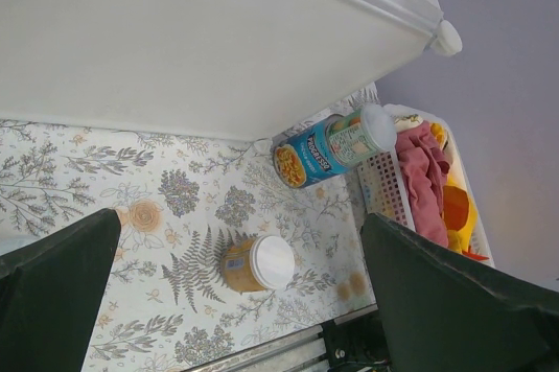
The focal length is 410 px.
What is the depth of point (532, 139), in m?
0.75
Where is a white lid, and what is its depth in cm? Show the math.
Pixel: (272, 256)
Edges: (272, 235), (272, 288)
Size in the image = 288 - 235 = 53 px
Physical size ≈ 6.3 cm
Depth = focal length * physical size / size in the image = 410 * 6.3 / 53 = 48.7 cm
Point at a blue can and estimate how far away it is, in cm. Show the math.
Pixel: (304, 160)
Edges: (304, 131), (322, 180)
Size in the image = sqrt((322 - 304)^2 + (180 - 131)^2) = 52 px
Physical size ≈ 7.7 cm
Depth = focal length * physical size / size in the image = 410 * 7.7 / 52 = 60.7 cm
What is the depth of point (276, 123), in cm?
56.1
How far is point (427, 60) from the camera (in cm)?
89.7
